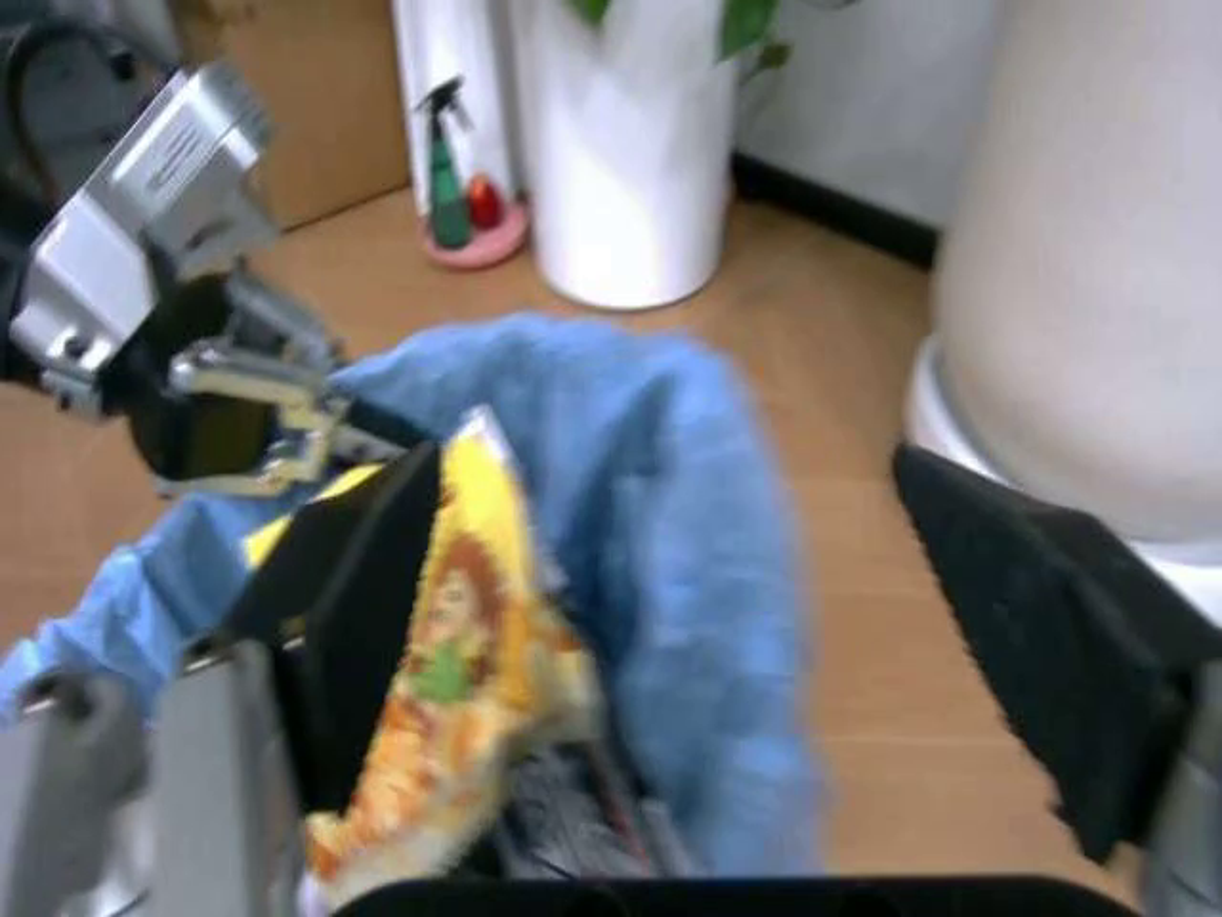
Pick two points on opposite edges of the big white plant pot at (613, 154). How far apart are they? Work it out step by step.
Real size ≈ 33.8 cm
Edge pixels: (526, 154), (728, 154)
Size in the image = 728 − 526 = 202 px
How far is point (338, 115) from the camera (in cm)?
128.3
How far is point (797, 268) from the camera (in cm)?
115.5
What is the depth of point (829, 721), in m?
0.59
